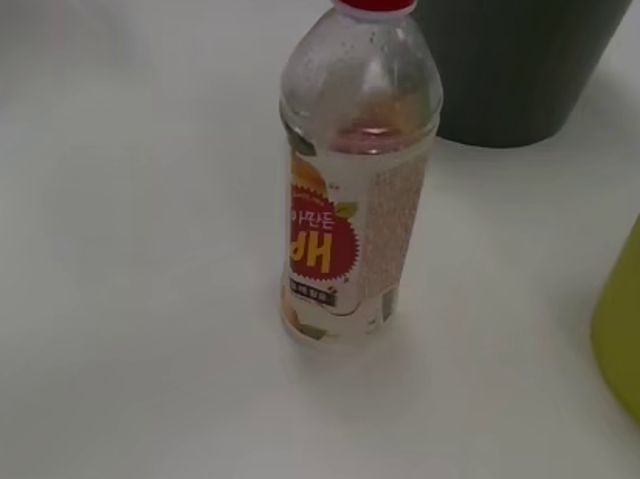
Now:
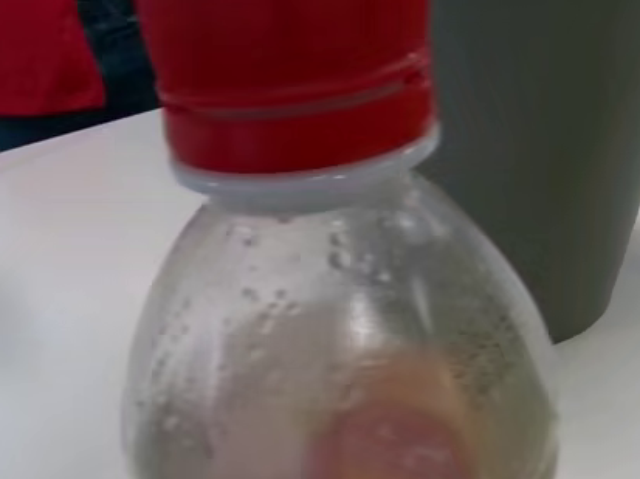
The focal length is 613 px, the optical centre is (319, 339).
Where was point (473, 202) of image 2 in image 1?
[478, 28]
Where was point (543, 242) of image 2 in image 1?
[517, 69]
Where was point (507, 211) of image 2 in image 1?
[498, 40]
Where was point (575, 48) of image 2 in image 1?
out of view
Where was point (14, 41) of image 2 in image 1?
out of view
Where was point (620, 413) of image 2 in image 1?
[529, 196]
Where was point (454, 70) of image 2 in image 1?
out of view
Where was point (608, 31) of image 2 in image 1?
out of view
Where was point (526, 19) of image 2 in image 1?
out of view
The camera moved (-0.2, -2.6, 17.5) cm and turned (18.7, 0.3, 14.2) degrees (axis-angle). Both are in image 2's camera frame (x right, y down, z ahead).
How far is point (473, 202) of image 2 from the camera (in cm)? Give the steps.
Same point in image 1: (478, 28)
Lens distortion: small
Corrected for the turn = (478, 28) rotated by (-18.7, -0.3, -14.2) degrees = (409, 224)
Shift in x = 409 - 473 = -64 px
Pixels from centre = 409 - 319 = 90 px
Depth = (focal length * move right - pixels from centre * move ahead) / shift = (613 * (-0.2) - 90 * 17.5) / (-64) = (-122.6 - 1575) / (-64) = -1697.6 / (-64) = 26.5 cm
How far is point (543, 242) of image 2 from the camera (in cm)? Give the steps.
Same point in image 1: (517, 69)
Lens distortion: small
Corrected for the turn = (517, 69) rotated by (-18.7, -0.3, -14.2) degrees = (453, 248)
Shift in x = 453 - 543 = -90 px
Pixels from centre = 453 - 319 = 134 px
Depth = (focal length * move right - pixels from centre * move ahead) / shift = (613 * (-0.2) - 134 * 17.5) / (-90) = (-122.6 - 2345) / (-90) = -2467.6 / (-90) = 27.4 cm
